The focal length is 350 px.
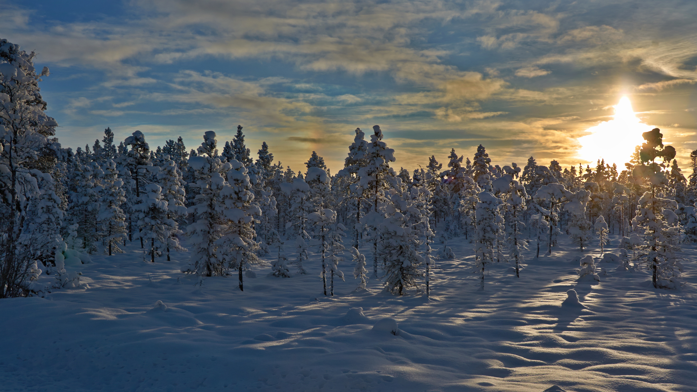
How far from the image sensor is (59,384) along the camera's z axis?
28.2 ft

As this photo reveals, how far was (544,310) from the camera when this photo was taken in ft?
62.2

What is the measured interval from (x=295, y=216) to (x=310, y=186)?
25.5 feet

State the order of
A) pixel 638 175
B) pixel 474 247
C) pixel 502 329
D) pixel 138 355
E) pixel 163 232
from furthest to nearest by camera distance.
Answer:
pixel 638 175 > pixel 163 232 > pixel 474 247 > pixel 502 329 > pixel 138 355

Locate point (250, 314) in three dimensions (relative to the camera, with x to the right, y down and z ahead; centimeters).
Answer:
(-492, 595, 1744)

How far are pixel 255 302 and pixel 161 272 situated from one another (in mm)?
14697

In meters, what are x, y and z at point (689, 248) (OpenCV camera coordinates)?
(51.25, 7.86, 52.34)

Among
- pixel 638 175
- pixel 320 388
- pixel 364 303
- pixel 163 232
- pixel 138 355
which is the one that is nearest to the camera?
pixel 320 388

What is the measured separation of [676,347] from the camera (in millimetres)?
12586

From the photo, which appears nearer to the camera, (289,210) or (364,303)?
(364,303)

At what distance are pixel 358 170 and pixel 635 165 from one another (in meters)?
51.5

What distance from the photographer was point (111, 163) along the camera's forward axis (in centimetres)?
4275

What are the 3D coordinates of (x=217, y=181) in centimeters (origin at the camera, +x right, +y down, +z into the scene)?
(-916, -99, 2427)

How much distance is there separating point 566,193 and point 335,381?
4933 cm

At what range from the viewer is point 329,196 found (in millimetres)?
64188

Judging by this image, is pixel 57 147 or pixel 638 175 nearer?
pixel 57 147

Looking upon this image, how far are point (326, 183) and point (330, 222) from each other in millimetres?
8445

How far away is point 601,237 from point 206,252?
1996 inches

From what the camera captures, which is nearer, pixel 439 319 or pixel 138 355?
pixel 138 355

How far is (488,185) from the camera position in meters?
35.3

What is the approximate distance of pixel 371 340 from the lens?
11883 mm

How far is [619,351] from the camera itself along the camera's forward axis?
12109 millimetres

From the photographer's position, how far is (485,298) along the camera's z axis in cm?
2334
